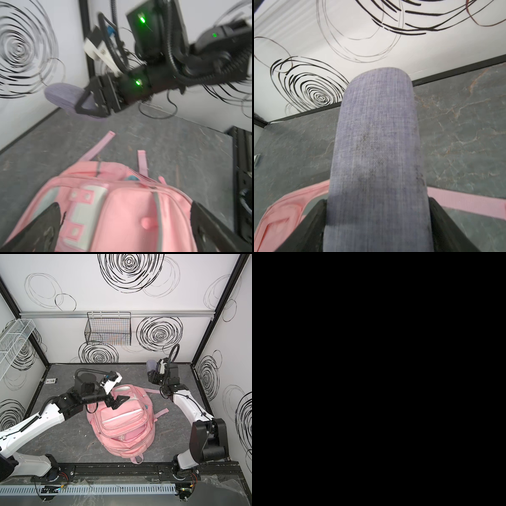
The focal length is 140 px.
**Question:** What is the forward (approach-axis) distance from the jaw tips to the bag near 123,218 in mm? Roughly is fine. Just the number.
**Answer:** 100

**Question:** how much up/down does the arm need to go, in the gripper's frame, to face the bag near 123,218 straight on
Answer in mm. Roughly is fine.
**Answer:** 165 down

